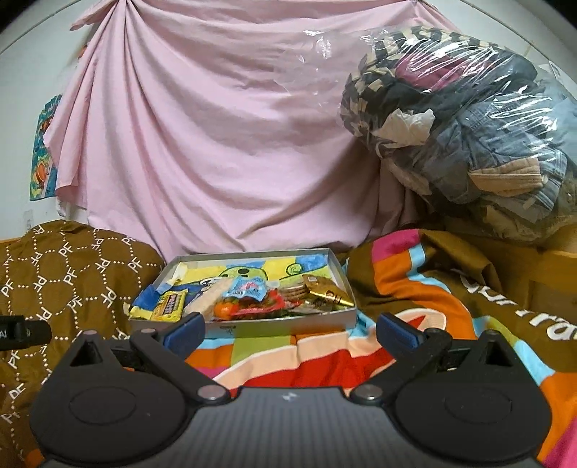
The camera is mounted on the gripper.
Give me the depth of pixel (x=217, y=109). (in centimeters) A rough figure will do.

~56 centimeters

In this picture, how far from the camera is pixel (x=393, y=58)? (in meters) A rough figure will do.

~0.34 meters

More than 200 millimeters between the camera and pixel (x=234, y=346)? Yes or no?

Yes

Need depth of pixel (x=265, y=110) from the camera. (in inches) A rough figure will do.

~23 inches

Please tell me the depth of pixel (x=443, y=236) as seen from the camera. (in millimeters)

~381 millimeters

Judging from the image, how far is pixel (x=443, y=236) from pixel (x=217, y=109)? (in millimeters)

~556 millimeters

